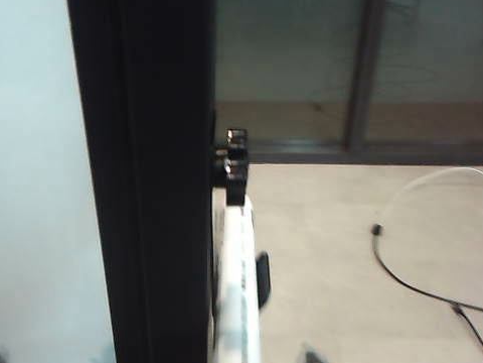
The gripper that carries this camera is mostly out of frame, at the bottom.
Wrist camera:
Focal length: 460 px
Is the small black clip at 231,159 leftwards compared to the claw? Yes or no? No
Looking at the wrist feed, should the fingers be moved up or down to point at the small black clip at 231,159? Up
If the hand keeps moving straight where it points, how far until the fingertips are level with the small black clip at 231,159? Roughly is fine. 0.06 m
